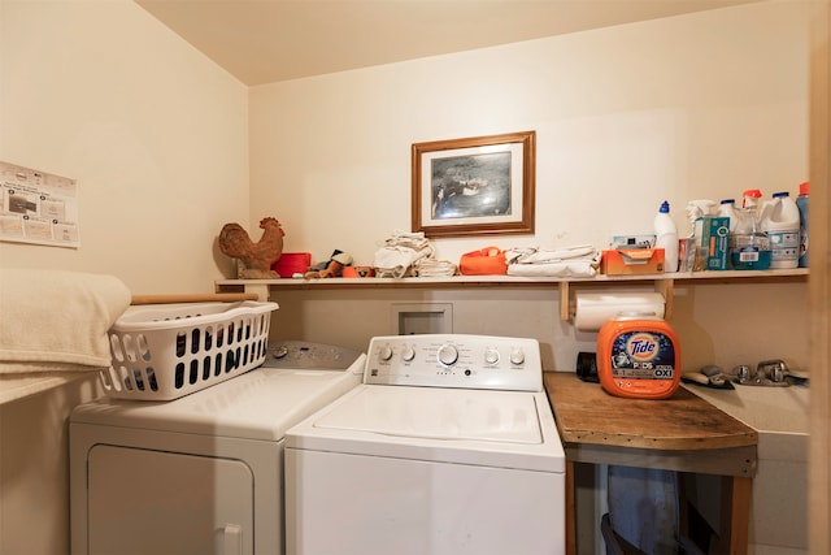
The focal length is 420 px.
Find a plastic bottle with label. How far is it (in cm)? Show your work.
Location: (803, 224)
Opposite edges: (803, 183), (803, 267)
Size in pixels = 267 − 183 = 84 px
Physical size ≈ 27.0 cm
Depth = focal length × physical size ÷ size in pixels = 420 × 27.0 ÷ 84 = 135.0 cm
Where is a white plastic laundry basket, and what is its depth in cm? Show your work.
Location: (185, 347)
Opposite edges: (101, 371), (269, 325)
Size in pixels = √((269 − 101)² + (371 − 325)²) = 174 px
Physical size ≈ 50.1 cm
Depth = focal length × physical size ÷ size in pixels = 420 × 50.1 ÷ 174 = 120.9 cm
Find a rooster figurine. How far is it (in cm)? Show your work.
Location: (252, 250)
Opposite edges: (220, 238), (279, 256)
Size in pixels = √((279 − 220)² + (256 − 238)²) = 62 px
Physical size ≈ 26.5 cm
Depth = focal length × physical size ÷ size in pixels = 420 × 26.5 ÷ 62 = 179.5 cm
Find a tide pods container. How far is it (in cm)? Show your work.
Location: (638, 358)
Opposite edges: (605, 322), (671, 394)
Size in pixels = √((671 − 605)² + (394 − 322)²) = 98 px
Physical size ≈ 30.3 cm
Depth = focal length × physical size ÷ size in pixels = 420 × 30.3 ÷ 98 = 129.9 cm
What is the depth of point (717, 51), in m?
1.545
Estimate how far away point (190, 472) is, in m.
1.051
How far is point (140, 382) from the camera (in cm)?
118.4
